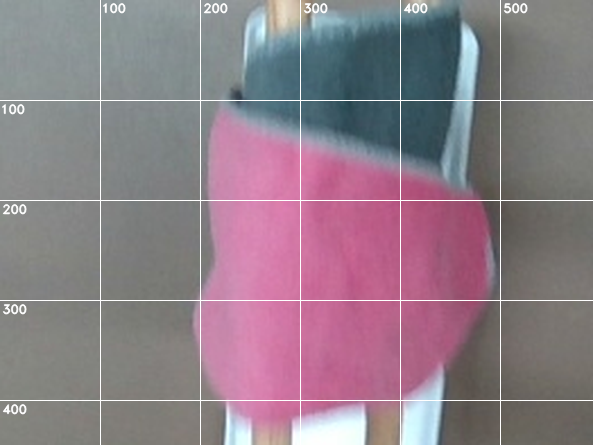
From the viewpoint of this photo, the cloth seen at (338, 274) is 11.6 inches away.
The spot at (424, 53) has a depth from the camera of 12.1 inches.
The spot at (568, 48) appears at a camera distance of 15.9 inches.
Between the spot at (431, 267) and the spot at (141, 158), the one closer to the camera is the spot at (431, 267).
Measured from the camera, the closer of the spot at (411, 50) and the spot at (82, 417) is the spot at (411, 50).
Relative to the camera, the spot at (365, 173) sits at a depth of 11.4 inches.
